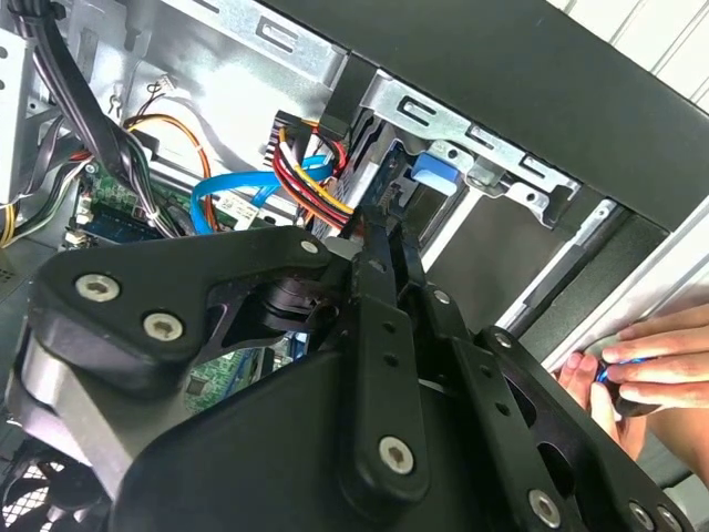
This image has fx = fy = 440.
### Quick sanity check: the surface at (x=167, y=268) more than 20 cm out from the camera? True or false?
false

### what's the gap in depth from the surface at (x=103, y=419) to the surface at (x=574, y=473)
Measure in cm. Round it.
Something like 3 cm.

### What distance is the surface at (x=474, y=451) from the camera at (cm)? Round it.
It's about 8 cm away.

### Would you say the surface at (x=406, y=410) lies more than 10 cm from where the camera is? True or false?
false

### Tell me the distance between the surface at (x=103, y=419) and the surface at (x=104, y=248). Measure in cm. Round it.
About 3 cm.

